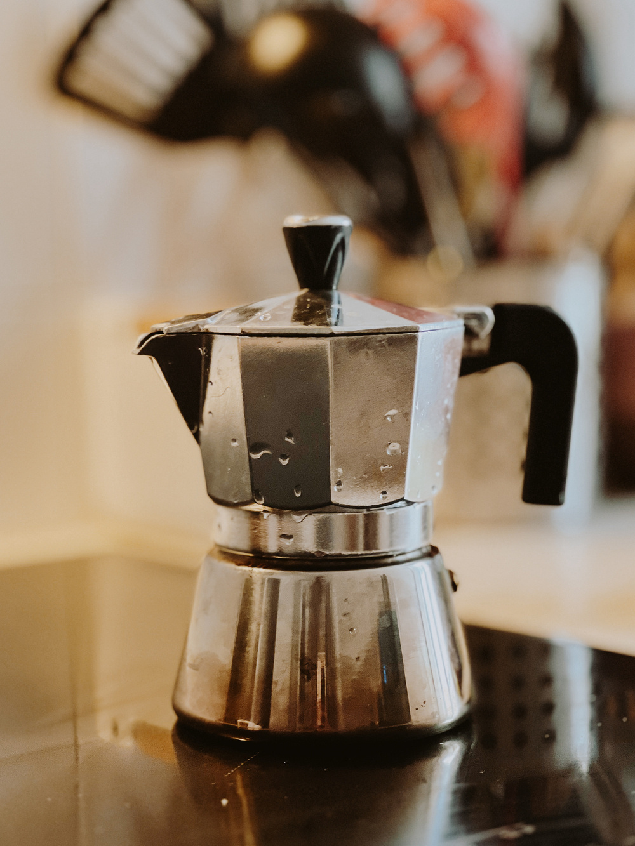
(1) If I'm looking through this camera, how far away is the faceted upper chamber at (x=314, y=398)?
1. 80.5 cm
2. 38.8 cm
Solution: 2
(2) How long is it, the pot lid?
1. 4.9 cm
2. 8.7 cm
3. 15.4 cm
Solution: 2
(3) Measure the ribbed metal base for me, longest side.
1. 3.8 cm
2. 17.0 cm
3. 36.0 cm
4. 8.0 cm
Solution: 4
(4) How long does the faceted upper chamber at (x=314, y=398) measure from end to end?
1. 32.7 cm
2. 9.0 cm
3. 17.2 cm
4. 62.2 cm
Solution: 2
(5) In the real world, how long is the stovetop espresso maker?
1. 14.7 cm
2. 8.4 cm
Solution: 1
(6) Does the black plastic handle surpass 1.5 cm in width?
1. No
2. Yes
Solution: 2
